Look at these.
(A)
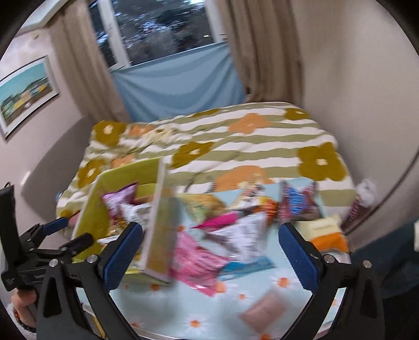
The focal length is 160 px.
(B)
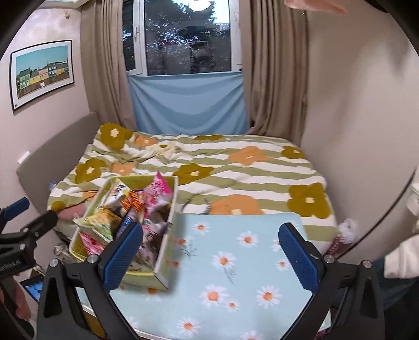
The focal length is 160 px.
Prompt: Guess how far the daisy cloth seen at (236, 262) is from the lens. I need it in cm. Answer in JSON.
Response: {"result_cm": 38.2}

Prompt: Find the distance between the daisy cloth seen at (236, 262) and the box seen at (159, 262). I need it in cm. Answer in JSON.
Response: {"result_cm": 20.8}

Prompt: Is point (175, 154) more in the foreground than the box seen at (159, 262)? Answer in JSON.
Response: {"result": false}

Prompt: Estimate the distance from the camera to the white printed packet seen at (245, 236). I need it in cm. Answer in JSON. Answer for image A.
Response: {"result_cm": 27.6}

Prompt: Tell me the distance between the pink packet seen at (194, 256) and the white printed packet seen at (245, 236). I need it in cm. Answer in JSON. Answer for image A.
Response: {"result_cm": 10.7}

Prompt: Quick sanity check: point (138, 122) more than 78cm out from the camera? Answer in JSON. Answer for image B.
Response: {"result": true}

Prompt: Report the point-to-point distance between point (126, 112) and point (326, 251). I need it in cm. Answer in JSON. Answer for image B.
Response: {"result_cm": 193.3}

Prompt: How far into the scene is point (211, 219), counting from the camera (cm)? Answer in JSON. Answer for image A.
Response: {"result_cm": 32.4}

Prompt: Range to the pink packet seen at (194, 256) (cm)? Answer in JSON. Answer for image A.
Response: {"result_cm": 28.2}

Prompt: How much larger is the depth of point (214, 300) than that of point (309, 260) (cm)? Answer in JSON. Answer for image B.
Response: {"result_cm": 23.3}

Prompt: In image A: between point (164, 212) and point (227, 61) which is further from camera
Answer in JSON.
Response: {"result": "point (227, 61)"}

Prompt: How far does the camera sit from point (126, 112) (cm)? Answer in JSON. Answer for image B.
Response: {"result_cm": 135.2}

